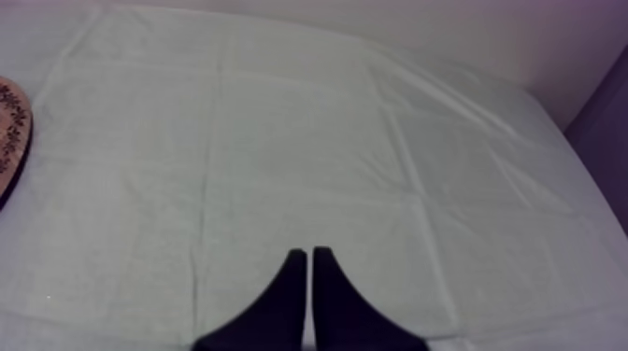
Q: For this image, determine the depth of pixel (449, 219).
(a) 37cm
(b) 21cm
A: (a) 37cm
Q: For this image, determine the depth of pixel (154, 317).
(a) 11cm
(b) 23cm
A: (b) 23cm
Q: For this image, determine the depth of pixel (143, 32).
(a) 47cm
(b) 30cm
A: (a) 47cm
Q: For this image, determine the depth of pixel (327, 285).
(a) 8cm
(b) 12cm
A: (a) 8cm
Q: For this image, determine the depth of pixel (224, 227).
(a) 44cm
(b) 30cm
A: (b) 30cm
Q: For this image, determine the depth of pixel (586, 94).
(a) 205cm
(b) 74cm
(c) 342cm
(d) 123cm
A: (b) 74cm
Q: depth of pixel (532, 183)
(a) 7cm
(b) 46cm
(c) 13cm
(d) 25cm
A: (b) 46cm
